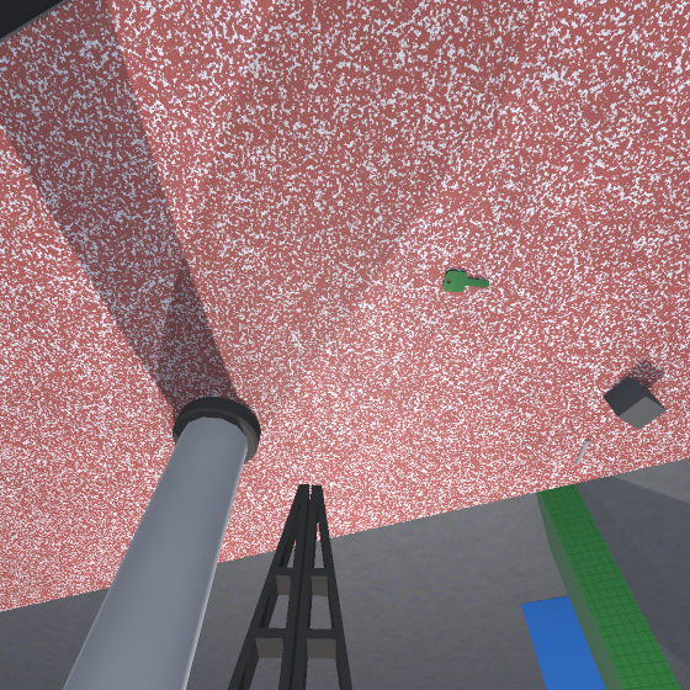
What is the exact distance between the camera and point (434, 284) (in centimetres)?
37.3

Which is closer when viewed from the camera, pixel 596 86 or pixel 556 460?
pixel 596 86

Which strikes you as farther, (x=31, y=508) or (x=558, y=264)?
(x=31, y=508)

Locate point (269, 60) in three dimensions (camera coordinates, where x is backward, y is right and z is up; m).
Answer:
(-0.287, -0.050, 0.188)

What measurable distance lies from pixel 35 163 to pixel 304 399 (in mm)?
298

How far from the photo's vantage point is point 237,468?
0.415 meters

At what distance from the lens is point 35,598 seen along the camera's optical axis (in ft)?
2.242

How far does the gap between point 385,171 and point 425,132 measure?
0.038 metres

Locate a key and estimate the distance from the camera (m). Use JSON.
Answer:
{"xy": [461, 281], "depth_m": 0.368}

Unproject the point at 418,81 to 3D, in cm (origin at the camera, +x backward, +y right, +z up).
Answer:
(-29.2, 4.9, 17.7)

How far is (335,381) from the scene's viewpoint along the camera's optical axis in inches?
17.08

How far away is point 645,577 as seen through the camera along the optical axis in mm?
2050

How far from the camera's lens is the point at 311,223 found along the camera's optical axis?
34.7 cm

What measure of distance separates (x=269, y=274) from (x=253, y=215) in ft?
0.168

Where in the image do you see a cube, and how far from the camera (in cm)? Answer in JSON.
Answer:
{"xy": [633, 403], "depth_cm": 40.4}

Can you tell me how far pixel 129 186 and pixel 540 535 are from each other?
82.07 inches

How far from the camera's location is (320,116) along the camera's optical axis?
30.5cm

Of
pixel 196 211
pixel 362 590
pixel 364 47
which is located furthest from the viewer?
pixel 362 590

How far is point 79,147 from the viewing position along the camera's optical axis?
1.046ft
